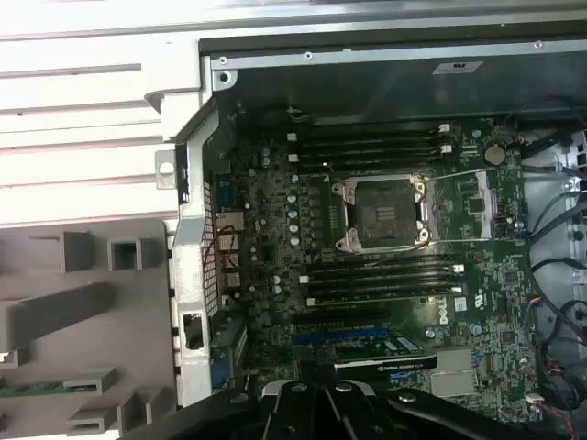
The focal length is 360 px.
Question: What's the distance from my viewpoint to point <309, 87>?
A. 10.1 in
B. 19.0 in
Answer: A

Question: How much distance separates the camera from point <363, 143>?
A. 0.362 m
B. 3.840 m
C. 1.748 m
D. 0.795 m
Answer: A

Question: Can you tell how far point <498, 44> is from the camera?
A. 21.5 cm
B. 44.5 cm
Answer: A

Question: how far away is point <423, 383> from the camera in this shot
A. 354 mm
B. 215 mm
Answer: A

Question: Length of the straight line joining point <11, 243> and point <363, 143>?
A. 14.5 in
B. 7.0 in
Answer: A

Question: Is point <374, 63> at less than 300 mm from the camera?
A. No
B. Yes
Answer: B

